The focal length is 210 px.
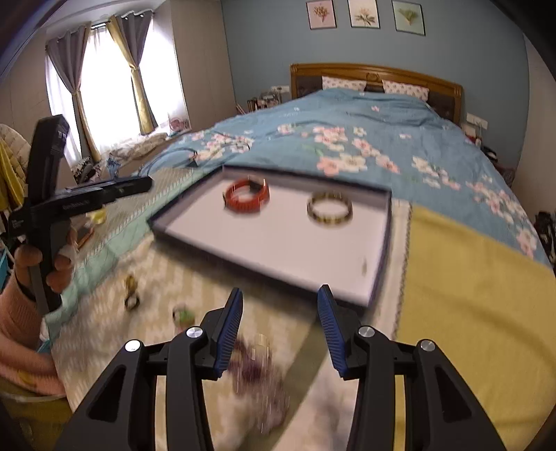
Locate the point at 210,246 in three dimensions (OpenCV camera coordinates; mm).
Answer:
(-86, 8, 256)

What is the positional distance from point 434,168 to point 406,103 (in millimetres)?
1142

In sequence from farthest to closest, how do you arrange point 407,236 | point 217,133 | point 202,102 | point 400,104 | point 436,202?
point 202,102 > point 400,104 > point 217,133 > point 436,202 > point 407,236

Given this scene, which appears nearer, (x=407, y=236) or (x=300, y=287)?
(x=300, y=287)

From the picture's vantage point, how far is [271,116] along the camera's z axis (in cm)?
114.1

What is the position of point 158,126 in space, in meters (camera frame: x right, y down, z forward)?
(-1.469, -1.382, 2.023)

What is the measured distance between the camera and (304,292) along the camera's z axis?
0.570ft

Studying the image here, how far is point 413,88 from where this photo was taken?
1.214 meters

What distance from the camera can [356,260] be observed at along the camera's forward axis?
0.715 ft

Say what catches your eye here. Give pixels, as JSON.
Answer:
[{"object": "pink sleeve", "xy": [21, 312]}, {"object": "orange-strapped watch", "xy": [247, 197]}, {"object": "yellow blanket", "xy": [468, 294]}, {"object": "gold bangle", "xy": [329, 209]}]

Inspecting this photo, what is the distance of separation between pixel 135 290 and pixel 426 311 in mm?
321

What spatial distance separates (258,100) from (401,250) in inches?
101.95

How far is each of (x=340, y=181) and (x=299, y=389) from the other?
0.265 metres

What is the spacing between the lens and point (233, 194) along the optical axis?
1.108 feet

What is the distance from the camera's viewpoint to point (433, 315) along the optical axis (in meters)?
0.156

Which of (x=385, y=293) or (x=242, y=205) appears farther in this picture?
(x=242, y=205)

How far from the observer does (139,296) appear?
0.207 m

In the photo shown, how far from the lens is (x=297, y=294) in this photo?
0.182 meters
